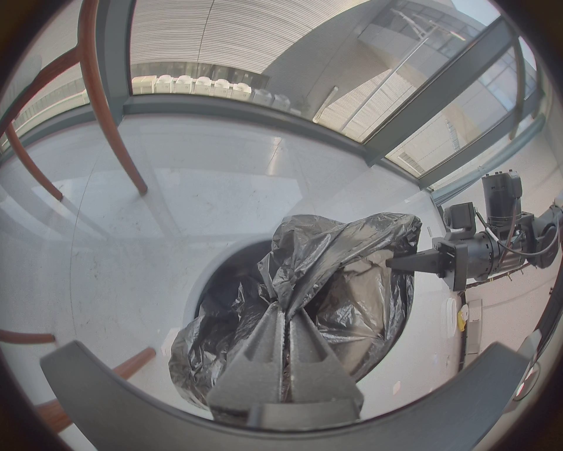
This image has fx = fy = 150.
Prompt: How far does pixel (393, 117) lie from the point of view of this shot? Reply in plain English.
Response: That's 72.7 cm.

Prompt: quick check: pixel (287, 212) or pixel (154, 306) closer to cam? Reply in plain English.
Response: Pixel (154, 306) is the nearer one.

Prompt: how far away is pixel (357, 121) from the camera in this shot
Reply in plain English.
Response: 78.8 cm from the camera.

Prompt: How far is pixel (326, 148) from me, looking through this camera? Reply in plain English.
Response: The depth is 82.1 cm.

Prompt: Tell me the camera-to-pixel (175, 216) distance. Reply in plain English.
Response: Pixel (175, 216) sits about 35.9 cm away.

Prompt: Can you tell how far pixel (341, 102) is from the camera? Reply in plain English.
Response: The camera is 65.7 cm from pixel (341, 102).

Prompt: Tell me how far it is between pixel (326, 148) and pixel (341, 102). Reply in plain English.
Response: 27.7 cm

